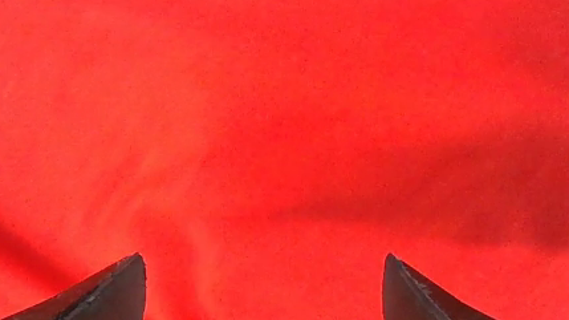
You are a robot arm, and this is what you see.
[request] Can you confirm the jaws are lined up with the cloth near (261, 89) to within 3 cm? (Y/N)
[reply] Y
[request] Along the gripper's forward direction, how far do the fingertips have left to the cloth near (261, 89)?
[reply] About 6.1 cm.
